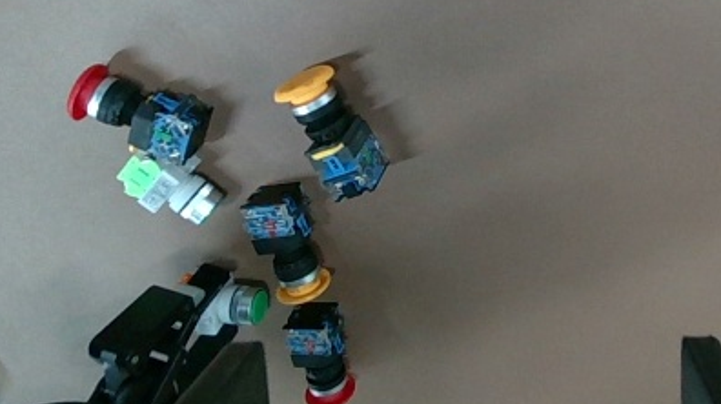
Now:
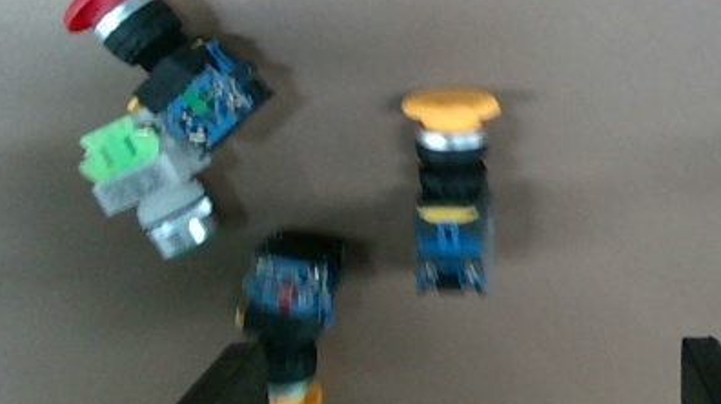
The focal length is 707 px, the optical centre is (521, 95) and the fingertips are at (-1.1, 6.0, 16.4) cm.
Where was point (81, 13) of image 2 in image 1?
[74, 107]
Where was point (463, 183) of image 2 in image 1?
[329, 129]
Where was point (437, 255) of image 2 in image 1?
[334, 178]
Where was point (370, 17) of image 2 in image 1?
[242, 42]
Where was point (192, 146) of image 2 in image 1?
[175, 160]
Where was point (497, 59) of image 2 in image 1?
[331, 38]
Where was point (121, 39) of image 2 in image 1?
[103, 114]
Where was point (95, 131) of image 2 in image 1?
[121, 170]
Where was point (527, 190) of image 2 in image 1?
[386, 112]
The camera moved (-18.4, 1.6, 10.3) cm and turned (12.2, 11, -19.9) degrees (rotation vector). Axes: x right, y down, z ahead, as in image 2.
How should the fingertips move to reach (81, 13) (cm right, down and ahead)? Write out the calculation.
Same point in image 1: (74, 107)
Lens distortion: small
Corrected for the turn = (74, 107) rotated by (-12.2, -11, 19.9) degrees = (-144, 65)
Parallax in x = -144 - 81 = -225 px
Pixels from centre = -144 - 521 = -665 px
Depth = (focal length × move right - pixels from centre × move ahead) / parallax = (707 × (-18.4) - (-665) × 10.3) / (-225) = (-13008.8 - (-6849.5)) / (-225) = -6159.3 / (-225) = 27.4 cm
Right of the camera ≈ -17.3 cm
Down from the camera ≈ -3.2 cm
From the fingertips = (right, down, depth) - fingertips = (-17.3, -3.2, 27.4) - (-1.1, 6.0, 16.4) = (-16.2, -9.2, 11.0) cm
Between the fingers? no
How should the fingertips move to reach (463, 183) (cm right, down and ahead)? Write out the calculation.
Same point in image 1: (329, 129)
Lens distortion: small
Corrected for the turn = (329, 129) rotated by (-12.2, -11, 19.9) degrees = (141, 189)
Parallax in x = 141 - 463 = -322 px
Pixels from centre = 141 - 521 = -380 px
Depth = (focal length × move right - pixels from centre × move ahead) / parallax = (707 × (-18.4) - (-380) × 10.3) / (-322) = (-13008.8 - (-3914)) / (-322) = -9094.8 / (-322) = 28.2 cm
Right of the camera = (x - centre x) × depth / focal length = (463 - 521) × 28.2 / 707 = -2.3 cm
Down from the camera = (y - centre y) × depth / focal length = (183 - 95) × 28.2 / 707 = 3.5 cm
From the fingertips = (right, down, depth) - fingertips = (-2.3, 3.5, 28.2) - (-1.1, 6.0, 16.4) = (-1.2, -2.5, 11.8) cm
Between the fingers? no
